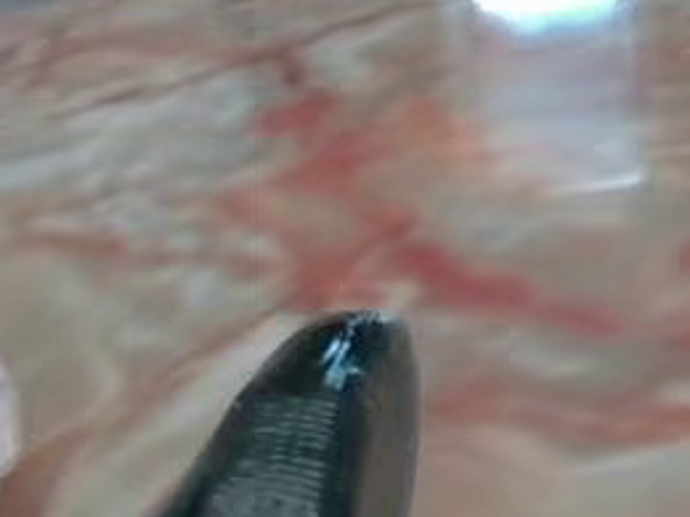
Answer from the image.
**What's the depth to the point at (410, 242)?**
It's roughly 402 millimetres from the lens.

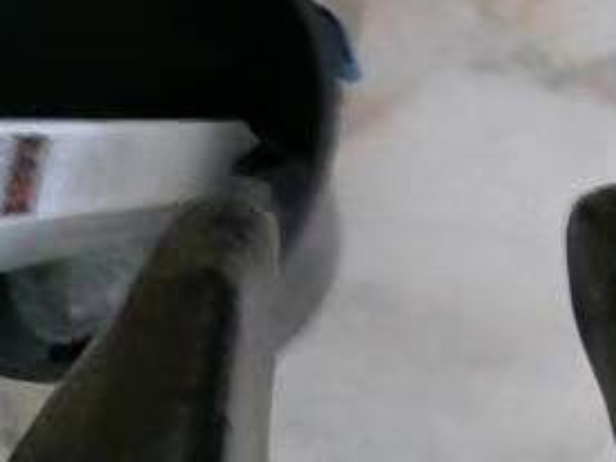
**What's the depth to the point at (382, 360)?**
It's roughly 713 millimetres from the lens.

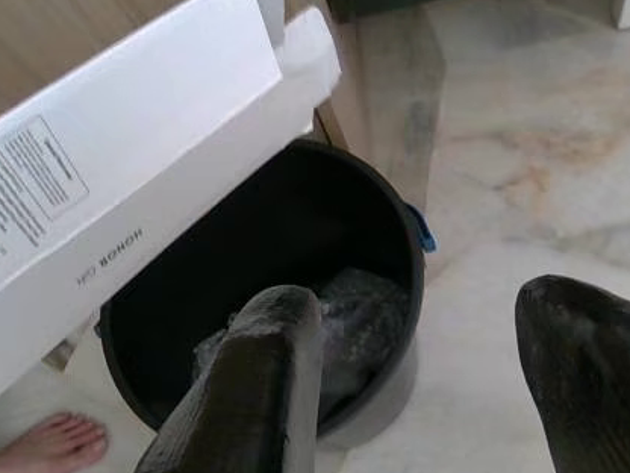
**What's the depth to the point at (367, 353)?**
It's roughly 639 millimetres from the lens.

